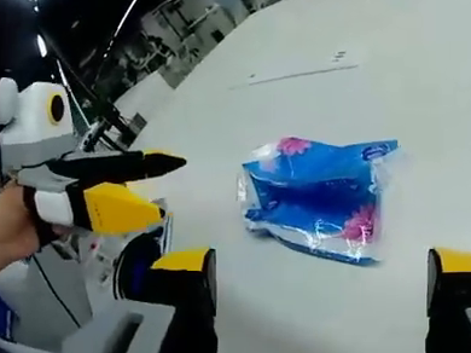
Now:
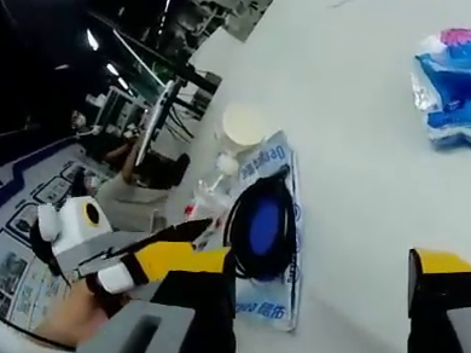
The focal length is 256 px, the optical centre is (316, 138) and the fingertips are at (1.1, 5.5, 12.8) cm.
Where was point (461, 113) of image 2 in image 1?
[273, 212]
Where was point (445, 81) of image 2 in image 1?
[264, 186]
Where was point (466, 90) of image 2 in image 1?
[281, 194]
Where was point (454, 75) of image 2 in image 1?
[267, 184]
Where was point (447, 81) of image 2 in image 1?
[265, 186]
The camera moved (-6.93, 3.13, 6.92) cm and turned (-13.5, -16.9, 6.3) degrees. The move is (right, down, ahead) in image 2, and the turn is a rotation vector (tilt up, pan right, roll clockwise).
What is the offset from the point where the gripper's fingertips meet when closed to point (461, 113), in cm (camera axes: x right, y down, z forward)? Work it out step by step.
In image 1: (273, 212)
Lens distortion: too large to triangulate
Depth by eye ≈ 15.9 cm
Right of the camera ≈ 10.3 cm
Down from the camera ≈ -1.8 cm
Offset = (right, down, depth) - fingertips = (10.3, -1.8, 15.9) - (1.1, 5.5, 12.8) = (9.2, -7.3, 3.1) cm
Would closing now pinch that exact spot? no
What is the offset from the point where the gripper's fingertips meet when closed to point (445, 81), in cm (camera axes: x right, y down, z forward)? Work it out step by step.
In image 1: (264, 186)
Lens distortion: too large to triangulate
Depth by eye ≈ 16.3 cm
Right of the camera ≈ 9.2 cm
Down from the camera ≈ -4.1 cm
Offset = (right, down, depth) - fingertips = (9.2, -4.1, 16.3) - (1.1, 5.5, 12.8) = (8.1, -9.6, 3.5) cm
Would closing now pinch that exact spot? no
